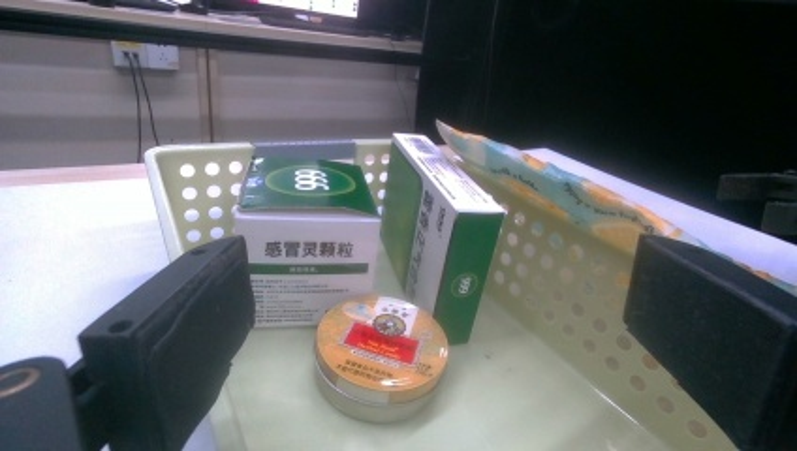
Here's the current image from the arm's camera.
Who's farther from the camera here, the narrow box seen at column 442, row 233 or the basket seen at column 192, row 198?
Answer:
The basket is the more distant one.
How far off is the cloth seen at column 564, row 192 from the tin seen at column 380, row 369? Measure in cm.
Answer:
It comes to 13 cm.
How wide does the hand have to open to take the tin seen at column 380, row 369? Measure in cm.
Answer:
Roughly 7 cm.
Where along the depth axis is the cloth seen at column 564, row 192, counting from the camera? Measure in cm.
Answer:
Around 22 cm.
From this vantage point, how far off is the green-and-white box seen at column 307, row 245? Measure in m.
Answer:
0.22 m, roughly.
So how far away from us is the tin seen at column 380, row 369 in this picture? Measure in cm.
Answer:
Maybe 20 cm.
